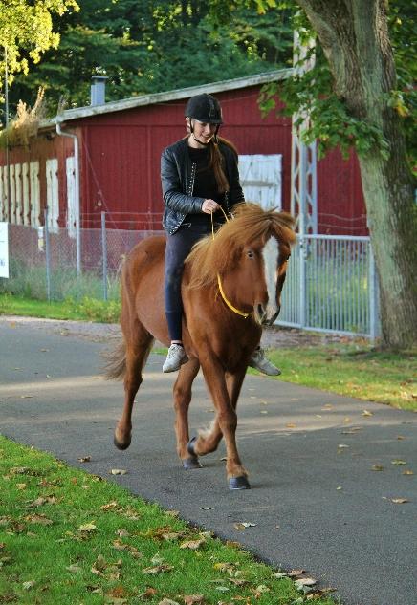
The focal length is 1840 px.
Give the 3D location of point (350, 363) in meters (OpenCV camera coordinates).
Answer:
(1.74, 0.75, 22.51)

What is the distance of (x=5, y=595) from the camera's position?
8.79 meters

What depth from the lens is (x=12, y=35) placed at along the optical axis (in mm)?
44366

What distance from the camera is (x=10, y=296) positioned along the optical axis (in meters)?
39.9

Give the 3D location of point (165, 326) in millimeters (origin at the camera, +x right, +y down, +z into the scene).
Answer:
(-317, 178, 13683)

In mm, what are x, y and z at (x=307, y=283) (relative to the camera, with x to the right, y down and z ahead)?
(1543, -298, 28656)

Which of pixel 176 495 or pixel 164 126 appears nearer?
pixel 176 495

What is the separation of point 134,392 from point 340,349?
10534 mm

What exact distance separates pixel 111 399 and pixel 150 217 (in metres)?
26.8

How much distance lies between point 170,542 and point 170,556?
478 mm

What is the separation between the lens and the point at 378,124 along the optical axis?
22482 millimetres

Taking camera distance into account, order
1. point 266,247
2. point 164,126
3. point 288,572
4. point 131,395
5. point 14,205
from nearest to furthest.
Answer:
point 288,572, point 266,247, point 131,395, point 164,126, point 14,205

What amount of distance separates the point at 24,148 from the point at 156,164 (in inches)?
358

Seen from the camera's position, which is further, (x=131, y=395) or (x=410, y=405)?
(x=410, y=405)

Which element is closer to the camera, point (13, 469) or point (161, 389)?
point (13, 469)

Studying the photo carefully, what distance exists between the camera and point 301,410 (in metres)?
17.1

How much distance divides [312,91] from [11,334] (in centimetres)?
636

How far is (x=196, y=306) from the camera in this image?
1267 cm

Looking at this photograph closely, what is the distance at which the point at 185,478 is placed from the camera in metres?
12.9

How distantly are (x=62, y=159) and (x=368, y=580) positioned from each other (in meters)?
38.5

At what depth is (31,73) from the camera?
219ft

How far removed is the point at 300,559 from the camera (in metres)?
9.61

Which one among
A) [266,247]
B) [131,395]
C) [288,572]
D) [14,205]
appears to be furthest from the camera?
[14,205]
